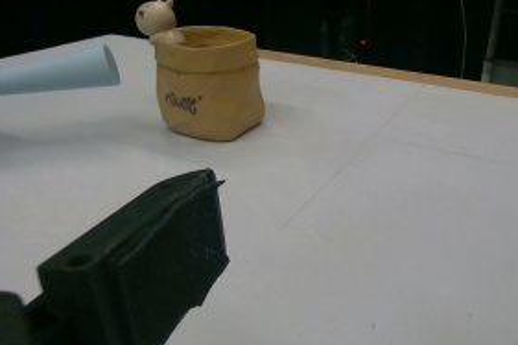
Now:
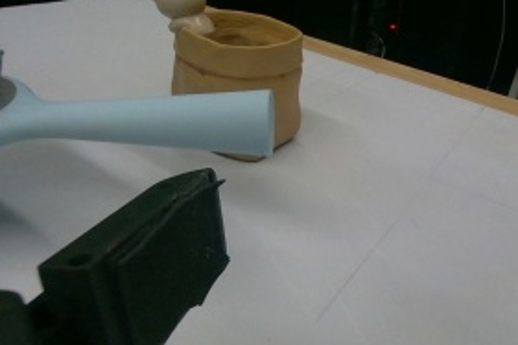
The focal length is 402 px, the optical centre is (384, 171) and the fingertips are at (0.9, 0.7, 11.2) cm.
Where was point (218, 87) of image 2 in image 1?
[192, 82]
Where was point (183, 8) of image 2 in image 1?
[158, 25]
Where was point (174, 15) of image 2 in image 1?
[152, 32]
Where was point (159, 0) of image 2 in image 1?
[139, 22]
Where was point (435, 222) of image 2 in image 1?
[376, 165]
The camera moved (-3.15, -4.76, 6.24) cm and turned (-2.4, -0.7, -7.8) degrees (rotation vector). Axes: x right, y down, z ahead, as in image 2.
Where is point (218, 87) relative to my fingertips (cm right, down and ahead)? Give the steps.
Match in image 1: (192, 82)
Lens distortion: small
With the camera's turn undone = (192, 82) rotated by (2.4, 0.7, 7.8) degrees = (211, 40)
Disparity in y = 40 - 87 = -47 px
Pixels from centre = 40 - 171 = -131 px
Depth = (focal length * move down - pixels from centre * move ahead) / disparity = (402 * (-4.76) - (-131) * 6.24) / (-47) = (-1913.52 - (-817.44)) / (-47) = -1096.08 / (-47) = 23.3 cm
Right of the camera = (x - centre x) * depth / focal length = (218 - 384) * 23.3 / 402 = -9.6 cm
Down from the camera = (y - centre y) * depth / focal length = (87 - 171) * 23.3 / 402 = -4.9 cm
From the fingertips = (right, down, depth) - fingertips = (-9.6, -4.9, 23.3) - (0.9, 0.7, 11.2) = (-10.5, -5.6, 12.1) cm
Would closing now pinch that exact spot? no
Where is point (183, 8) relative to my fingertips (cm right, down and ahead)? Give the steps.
Match in image 1: (158, 25)
Lens distortion: small
With the camera's turn undone = (158, 25) rotated by (2.4, 0.7, 7.8) degrees = (184, -23)
Disparity in y = -23 - 8 = -31 px
Pixels from centre = -23 - 171 = -194 px
Depth = (focal length * move down - pixels from centre * move ahead) / disparity = (402 * (-4.76) - (-194) * 6.24) / (-31) = (-1913.52 - (-1210.56)) / (-31) = -702.96 / (-31) = 22.7 cm
Right of the camera = (x - centre x) * depth / focal length = (183 - 384) * 22.7 / 402 = -11.3 cm
Down from the camera = (y - centre y) * depth / focal length = (8 - 171) * 22.7 / 402 = -9.2 cm
From the fingertips = (right, down, depth) - fingertips = (-11.3, -9.2, 22.7) - (0.9, 0.7, 11.2) = (-12.2, -9.9, 11.5) cm
Would closing now pinch that exact spot? no
